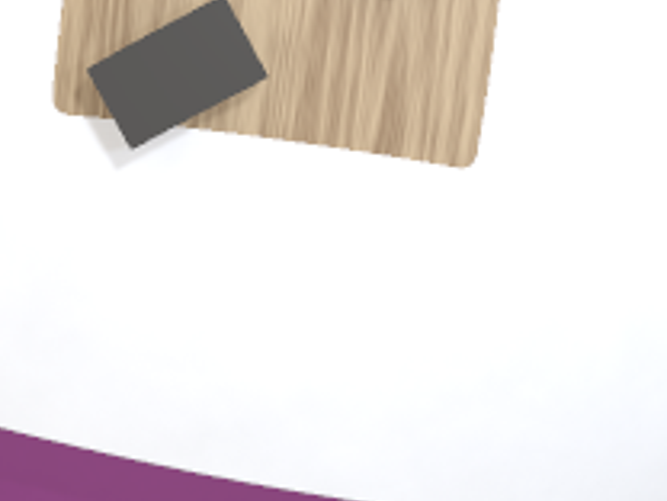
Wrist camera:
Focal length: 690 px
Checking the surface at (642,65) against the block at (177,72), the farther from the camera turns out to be the surface at (642,65).
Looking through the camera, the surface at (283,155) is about 39.9 cm away.
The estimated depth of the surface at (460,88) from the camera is 40.9 cm.
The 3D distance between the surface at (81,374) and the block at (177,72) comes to 19.8 cm.
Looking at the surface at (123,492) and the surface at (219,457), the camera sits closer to the surface at (219,457).
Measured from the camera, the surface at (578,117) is 43.0 cm away.
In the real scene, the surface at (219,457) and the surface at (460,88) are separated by 28.2 cm, point to point.
